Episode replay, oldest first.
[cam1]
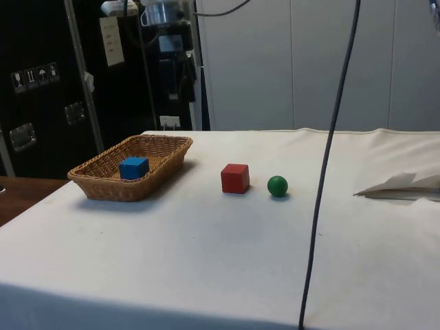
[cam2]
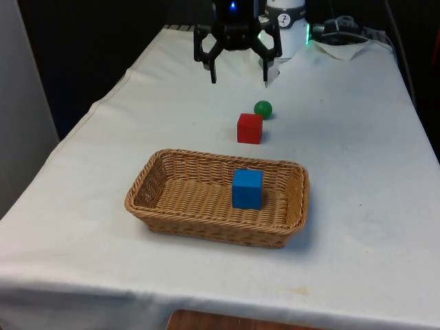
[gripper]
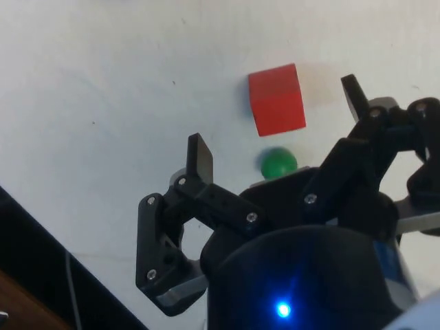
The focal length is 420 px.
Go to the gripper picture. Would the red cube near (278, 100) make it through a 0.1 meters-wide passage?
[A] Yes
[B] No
A
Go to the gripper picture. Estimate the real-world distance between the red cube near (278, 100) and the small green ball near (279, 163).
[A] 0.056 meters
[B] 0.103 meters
B
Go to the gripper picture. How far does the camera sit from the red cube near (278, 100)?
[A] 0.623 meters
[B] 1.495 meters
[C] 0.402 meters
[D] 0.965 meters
C
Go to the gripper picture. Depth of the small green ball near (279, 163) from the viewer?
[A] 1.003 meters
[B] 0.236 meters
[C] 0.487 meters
C
